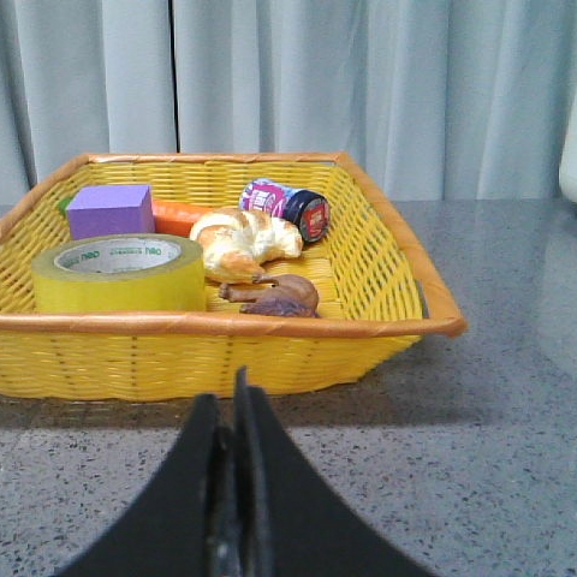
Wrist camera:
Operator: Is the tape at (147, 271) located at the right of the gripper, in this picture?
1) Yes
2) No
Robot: 2
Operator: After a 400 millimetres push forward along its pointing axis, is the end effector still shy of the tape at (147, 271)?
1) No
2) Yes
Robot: 1
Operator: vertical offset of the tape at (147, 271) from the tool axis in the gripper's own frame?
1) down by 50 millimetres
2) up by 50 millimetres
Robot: 1
